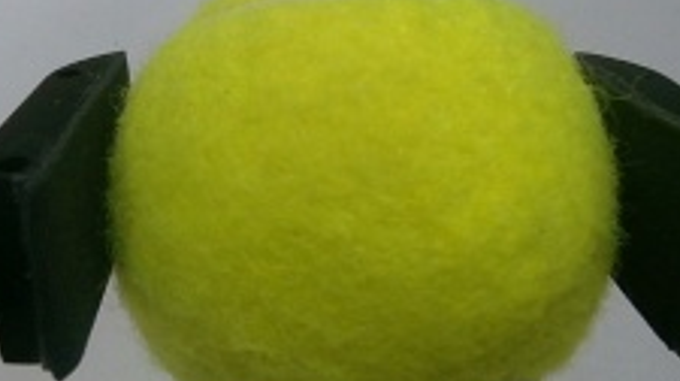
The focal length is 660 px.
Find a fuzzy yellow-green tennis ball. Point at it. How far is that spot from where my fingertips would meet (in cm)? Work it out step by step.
Where the fingertips would meet: pixel (333, 125), depth ~ 10.8 cm
Fuzzy yellow-green tennis ball: pixel (364, 192), depth ~ 7.5 cm
Forward = object depth - fingertip depth = 7.5 - 10.8 = -3.3 cm
Right of the fingertips ~ 0.2 cm
Down from the fingertips ~ 0.9 cm
Distance = sqrt(forward**2 + right**2 + down**2) = sqrt((-3.3)**2 + 0.2**2 + 0.9**2) = 3.4 cm
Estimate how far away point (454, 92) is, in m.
0.077
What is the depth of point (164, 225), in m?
0.082
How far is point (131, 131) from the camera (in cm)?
9.0
